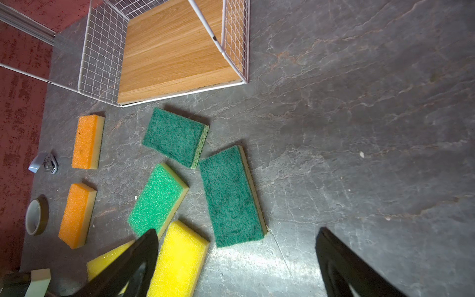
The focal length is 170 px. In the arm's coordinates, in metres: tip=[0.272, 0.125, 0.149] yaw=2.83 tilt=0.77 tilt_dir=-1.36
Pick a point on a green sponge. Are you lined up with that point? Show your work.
Green sponge: at (231, 195)
Going straight down, the gripper lands at: (279, 203)
Offset right in the image ≈ -0.059 m
Offset up in the image ≈ 0.009 m
Image right, in the arm's axes = (cos(yaw), sin(yaw)) = (cos(2.83), sin(2.83)) = (-0.952, 0.307)
Image up, in the arm's axes = (-sin(yaw), cos(yaw)) = (-0.307, -0.952)
Move = offset right · image right + offset up · image up = -0.059 · (-0.952, 0.307) + 0.009 · (-0.307, -0.952) = (0.053, -0.027) m
New position = tip + move = (0.272, 0.125) + (0.053, -0.027) = (0.325, 0.098) m
Length of the move = √(0.053² + (-0.027)²) = 0.059 m
Lined up (within 0.02 m)? 0.059 ≥ 0.02, so no
